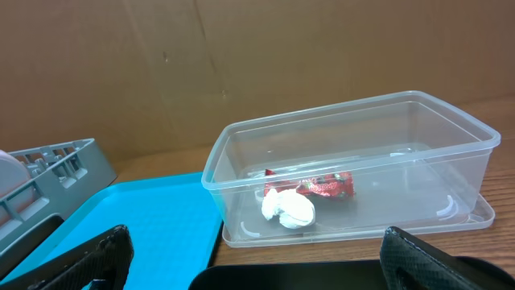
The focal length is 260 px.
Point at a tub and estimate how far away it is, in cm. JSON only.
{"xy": [451, 138], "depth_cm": 32.7}
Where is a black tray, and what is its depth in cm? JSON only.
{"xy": [306, 277], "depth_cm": 24.9}
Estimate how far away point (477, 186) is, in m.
0.28
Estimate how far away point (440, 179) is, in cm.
27.8
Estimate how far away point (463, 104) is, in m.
0.55
